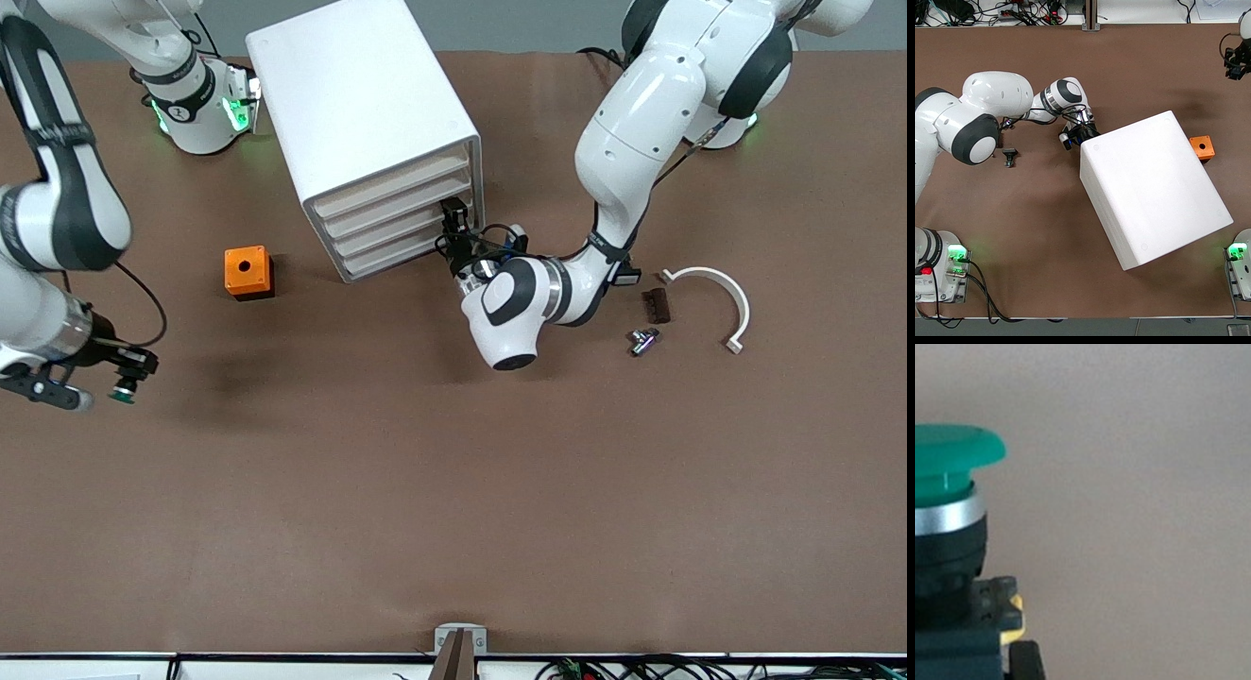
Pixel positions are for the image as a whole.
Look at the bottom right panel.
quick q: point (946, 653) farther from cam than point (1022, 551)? No
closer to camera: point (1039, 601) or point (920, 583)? point (920, 583)
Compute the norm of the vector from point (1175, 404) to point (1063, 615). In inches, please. 4.9
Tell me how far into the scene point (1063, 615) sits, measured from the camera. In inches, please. 13.5
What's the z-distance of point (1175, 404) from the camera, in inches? 12.4
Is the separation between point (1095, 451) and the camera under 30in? Yes
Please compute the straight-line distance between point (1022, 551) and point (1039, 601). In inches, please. 1.2
